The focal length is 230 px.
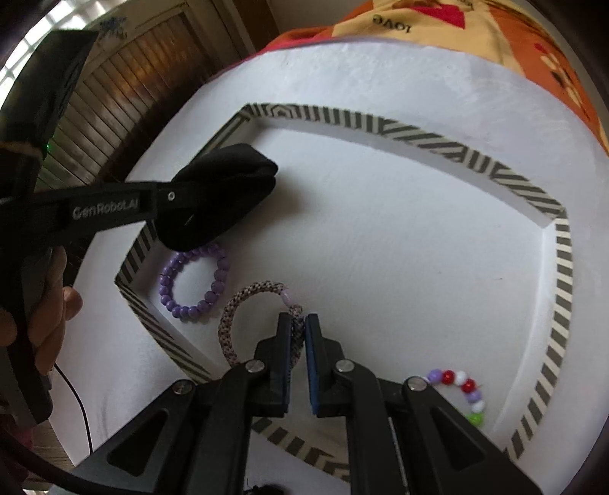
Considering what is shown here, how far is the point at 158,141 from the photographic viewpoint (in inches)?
11.67

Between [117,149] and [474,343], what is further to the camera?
[117,149]

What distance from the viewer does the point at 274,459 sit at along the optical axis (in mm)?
115

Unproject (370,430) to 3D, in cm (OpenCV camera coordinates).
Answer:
(1.9, 4.2, 4.4)

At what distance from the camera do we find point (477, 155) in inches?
4.81

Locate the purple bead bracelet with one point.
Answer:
(194,282)

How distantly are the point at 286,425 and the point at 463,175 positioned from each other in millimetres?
230

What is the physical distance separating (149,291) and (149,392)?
94 mm

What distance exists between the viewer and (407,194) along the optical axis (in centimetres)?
16.0

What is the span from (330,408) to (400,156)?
0.194 metres

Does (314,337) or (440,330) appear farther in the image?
(440,330)

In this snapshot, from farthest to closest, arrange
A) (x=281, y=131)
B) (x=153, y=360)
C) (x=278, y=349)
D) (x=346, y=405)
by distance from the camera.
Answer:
(x=281, y=131) → (x=153, y=360) → (x=278, y=349) → (x=346, y=405)

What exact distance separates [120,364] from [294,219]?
0.744 feet

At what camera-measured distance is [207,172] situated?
0.147 metres

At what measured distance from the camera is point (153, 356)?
0.165m

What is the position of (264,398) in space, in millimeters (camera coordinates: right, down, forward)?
(-9, 43, 63)

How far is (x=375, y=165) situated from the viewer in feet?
0.580

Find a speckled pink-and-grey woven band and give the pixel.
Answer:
[233, 307]

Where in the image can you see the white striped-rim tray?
[563,267]

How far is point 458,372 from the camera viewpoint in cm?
10.4
